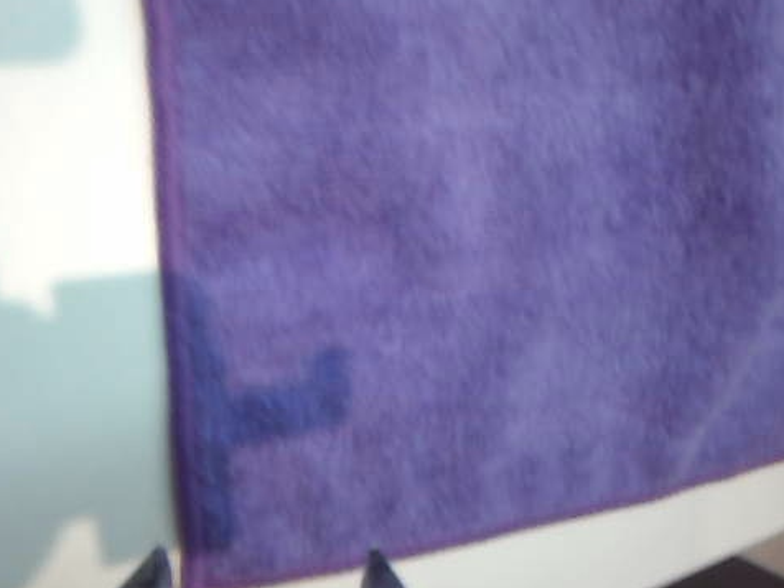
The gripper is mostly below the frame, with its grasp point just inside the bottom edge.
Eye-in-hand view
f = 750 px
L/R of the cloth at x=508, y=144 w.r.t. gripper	Right.
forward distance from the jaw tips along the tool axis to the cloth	11.3cm.
